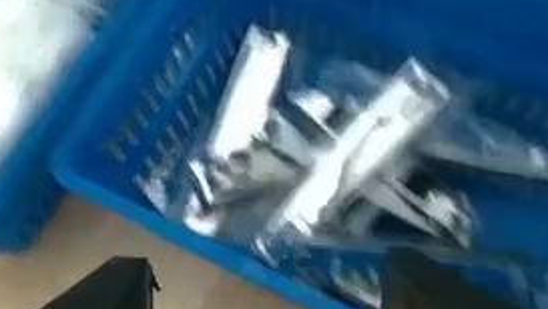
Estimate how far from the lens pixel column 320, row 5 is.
~22.9 cm
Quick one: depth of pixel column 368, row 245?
~20.5 cm
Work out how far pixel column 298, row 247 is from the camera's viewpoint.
~20.5 cm
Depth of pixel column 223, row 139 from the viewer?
~22.7 cm
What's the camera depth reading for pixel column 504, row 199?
~22.1 cm
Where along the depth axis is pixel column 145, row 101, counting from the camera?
~20.5 cm
